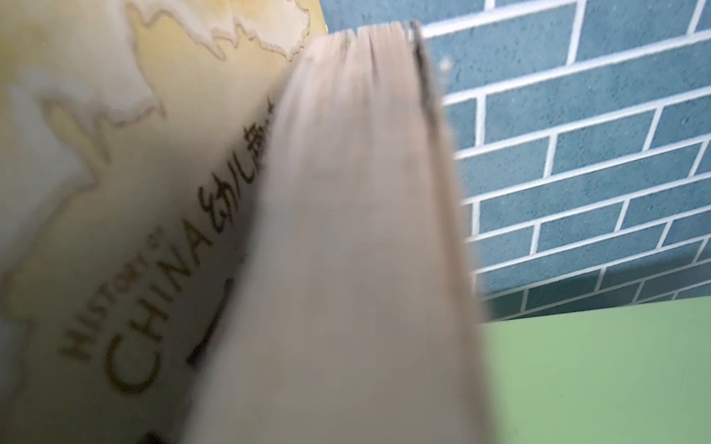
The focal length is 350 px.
### How far into the scene is pixel (681,30), counting from the camera? Roughly is fine. Reply in plain English.
Estimated at 260 millimetres.

### Which is at less depth: pixel (647,237) or pixel (647,1)? Reply in plain English.
I'd say pixel (647,1).

### What distance separates pixel (627,89) from the camera? Roughly is fine. Reply in plain English.
Its depth is about 277 millimetres.

### Where along the depth axis is pixel (637,114), counting from the camera? Roughly is fine. Reply in plain English.
Approximately 289 millimetres.

### Pixel (688,145) is less than 500 millimetres from camera, true? Write 1 for yes and 0 for no.
1

